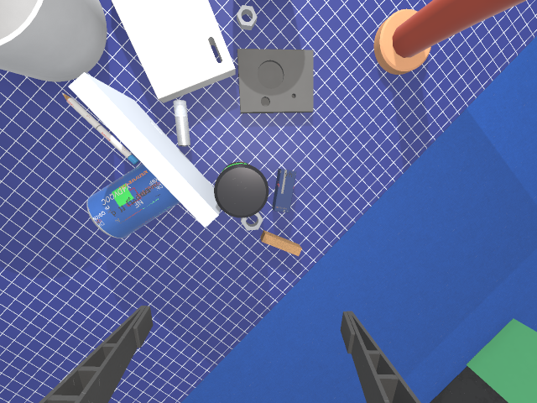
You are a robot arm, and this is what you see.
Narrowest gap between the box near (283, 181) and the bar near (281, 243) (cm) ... 4.2 centimetres
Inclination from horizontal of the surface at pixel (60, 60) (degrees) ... 86 deg
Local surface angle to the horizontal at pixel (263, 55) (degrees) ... 1 deg
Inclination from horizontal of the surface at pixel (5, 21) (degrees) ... 0 deg
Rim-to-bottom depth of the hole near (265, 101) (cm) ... 0.6 centimetres
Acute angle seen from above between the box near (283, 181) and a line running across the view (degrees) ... 81 deg
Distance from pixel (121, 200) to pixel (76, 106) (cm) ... 16.0 centimetres
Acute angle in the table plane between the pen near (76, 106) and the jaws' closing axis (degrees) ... 46 deg
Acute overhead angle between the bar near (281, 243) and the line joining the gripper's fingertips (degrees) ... 23 deg
